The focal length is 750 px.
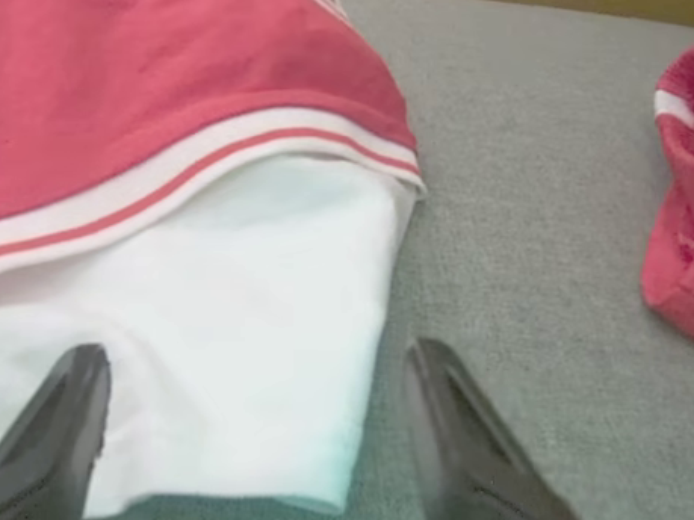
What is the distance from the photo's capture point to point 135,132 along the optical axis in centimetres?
19.5

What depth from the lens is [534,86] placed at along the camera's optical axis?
314mm

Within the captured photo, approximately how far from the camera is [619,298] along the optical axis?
0.723ft

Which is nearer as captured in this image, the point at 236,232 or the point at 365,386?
the point at 365,386

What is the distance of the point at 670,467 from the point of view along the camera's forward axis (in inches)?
7.15

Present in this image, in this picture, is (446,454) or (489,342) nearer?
(446,454)

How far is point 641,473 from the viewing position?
0.18 metres

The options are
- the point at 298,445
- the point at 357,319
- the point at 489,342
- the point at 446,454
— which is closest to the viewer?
the point at 446,454

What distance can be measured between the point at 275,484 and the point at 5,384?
6.3 centimetres

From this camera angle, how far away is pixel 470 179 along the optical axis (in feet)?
0.81

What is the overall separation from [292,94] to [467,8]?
20.1cm

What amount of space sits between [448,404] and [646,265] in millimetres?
154

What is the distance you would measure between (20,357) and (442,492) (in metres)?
0.10

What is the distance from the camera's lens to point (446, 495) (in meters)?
0.09

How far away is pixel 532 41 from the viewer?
0.36m

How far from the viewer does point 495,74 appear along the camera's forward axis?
31.6 cm

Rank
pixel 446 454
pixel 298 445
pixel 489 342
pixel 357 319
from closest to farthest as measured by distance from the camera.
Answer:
pixel 446 454
pixel 298 445
pixel 357 319
pixel 489 342

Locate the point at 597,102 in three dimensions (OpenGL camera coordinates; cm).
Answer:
(9.7, 6.2, -31.3)

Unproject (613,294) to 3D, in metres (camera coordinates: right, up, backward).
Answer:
(0.074, -0.010, -0.221)

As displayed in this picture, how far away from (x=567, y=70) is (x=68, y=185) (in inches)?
9.08

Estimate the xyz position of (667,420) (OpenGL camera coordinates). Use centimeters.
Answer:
(7.8, -4.0, -19.1)

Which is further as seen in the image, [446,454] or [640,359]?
[640,359]

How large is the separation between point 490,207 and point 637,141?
0.287 feet
